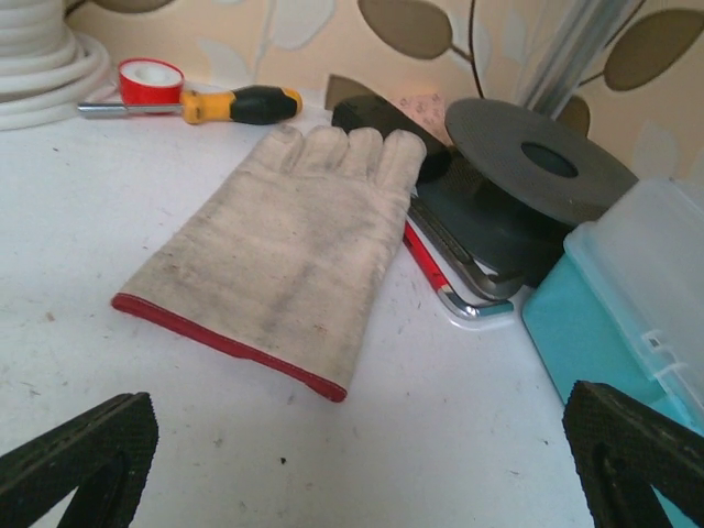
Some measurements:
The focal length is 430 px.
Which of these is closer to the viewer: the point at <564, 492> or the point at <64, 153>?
The point at <564, 492>
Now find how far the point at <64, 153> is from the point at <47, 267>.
10.9 centimeters
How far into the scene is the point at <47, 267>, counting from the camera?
22.9 centimeters
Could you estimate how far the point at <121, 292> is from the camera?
22.3 centimeters
